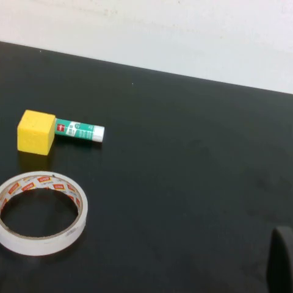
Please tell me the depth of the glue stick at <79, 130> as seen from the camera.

48.1 cm

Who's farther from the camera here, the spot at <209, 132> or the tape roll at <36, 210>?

the spot at <209, 132>

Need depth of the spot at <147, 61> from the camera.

68.8 cm

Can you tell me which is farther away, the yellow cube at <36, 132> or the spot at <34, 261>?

the yellow cube at <36, 132>

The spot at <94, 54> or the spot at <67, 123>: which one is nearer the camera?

the spot at <67, 123>

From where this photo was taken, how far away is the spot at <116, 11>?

63.3 cm

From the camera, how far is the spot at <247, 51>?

67.7 cm

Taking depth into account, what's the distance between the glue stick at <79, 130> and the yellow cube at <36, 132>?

6.4 cm

